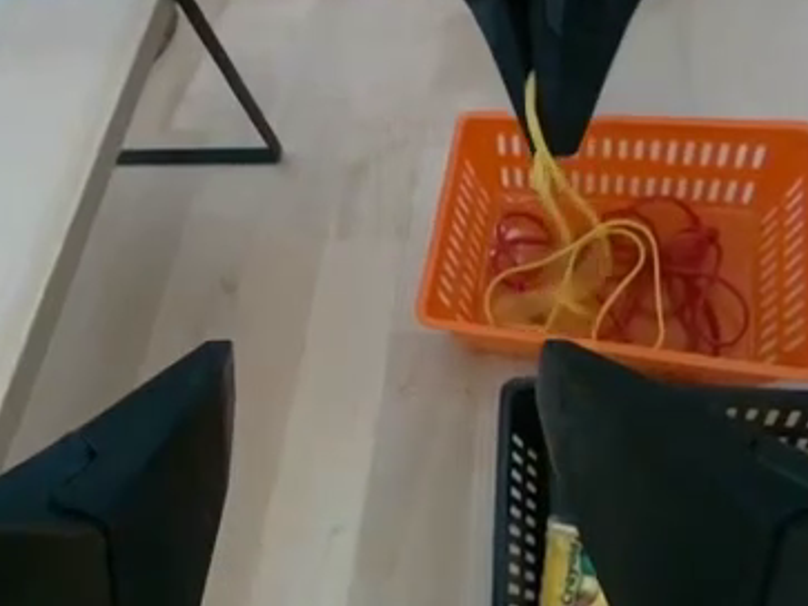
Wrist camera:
1. sideways move needed to align with the orange basket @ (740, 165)?
(A) left 179 mm (B) right 179 mm
(B) right 179 mm
2. From where this photo was taken, how far away is the orange basket?
(A) 192 mm (B) 323 mm
(B) 323 mm
